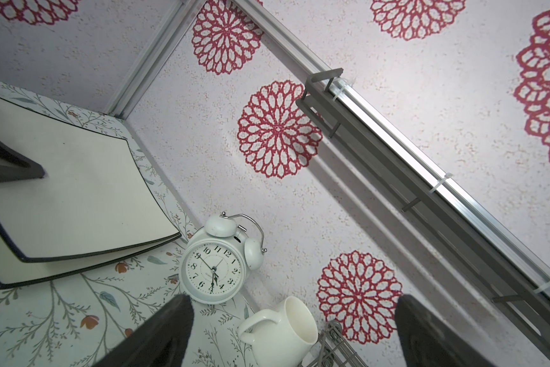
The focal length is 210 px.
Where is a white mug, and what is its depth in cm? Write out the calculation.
Location: (283, 337)
Edge pixels: (264, 309), (300, 361)
Size in pixels = √((300 - 264)² + (361 - 309)²) = 63 px
Actual size ≈ 10.1 cm
Depth = focal length × actual size / size in pixels = 210 × 10.1 / 63 = 33.7 cm
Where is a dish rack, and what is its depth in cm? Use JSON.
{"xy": [338, 364], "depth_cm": 42.5}
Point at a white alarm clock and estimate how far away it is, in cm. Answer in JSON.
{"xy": [222, 256], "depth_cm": 33.7}
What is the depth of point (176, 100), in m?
0.567
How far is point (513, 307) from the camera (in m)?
0.277
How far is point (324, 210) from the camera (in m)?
0.455
